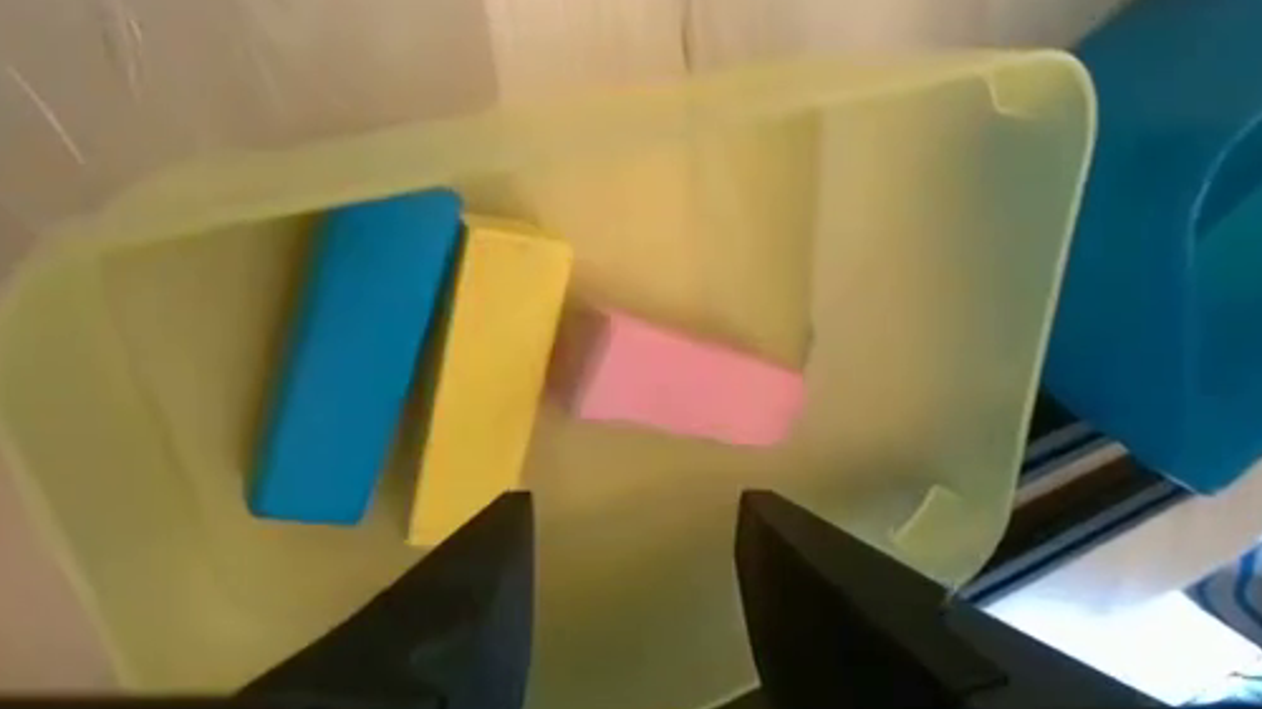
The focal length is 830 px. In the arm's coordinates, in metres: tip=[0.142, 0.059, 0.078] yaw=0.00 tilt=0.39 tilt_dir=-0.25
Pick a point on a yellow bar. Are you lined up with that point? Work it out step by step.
Yellow bar: at (511, 278)
Where the gripper would land: (484, 334)
Error right in the image ≈ 0.006 m
Error up in the image ≈ 0.011 m
Image right, in the arm's axes = (cos(yaw), sin(yaw)) = (cos(0.00), sin(0.00)) = (1.000, 0.000)
Image up, in the arm's axes = (-sin(yaw), cos(yaw)) = (0.000, 1.000)
Move = error right × image right + error up × image up = 0.006 × (1.000, 0.000) + 0.011 × (0.000, 1.000) = (0.006, 0.011) m
New position = tip + move = (0.142, 0.059) + (0.006, 0.011) = (0.148, 0.070) m
Distance to move = √(0.006² + 0.011²) = 0.013 m
Lined up (within 0.02 m)? 0.013 < 0.02, so yes
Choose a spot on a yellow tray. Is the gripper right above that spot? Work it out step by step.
Yellow tray: at (813, 208)
Where the gripper would land: (484, 334)
Error right in the image ≈ 0.099 m
Error up in the image ≈ 0.013 m
Image right, in the arm's axes = (cos(yaw), sin(yaw)) = (cos(0.00), sin(0.00)) = (1.000, 0.000)
Image up, in the arm's axes = (-sin(yaw), cos(yaw)) = (0.000, 1.000)
Move = error right × image right + error up × image up = 0.099 × (1.000, 0.000) + 0.013 × (0.000, 1.000) = (0.099, 0.013) m
New position = tip + move = (0.142, 0.059) + (0.099, 0.013) = (0.241, 0.072) m
Distance to move = √(0.099² + 0.013²) = 0.100 m
Lined up (within 0.02 m)? 0.100 ≥ 0.02, so no
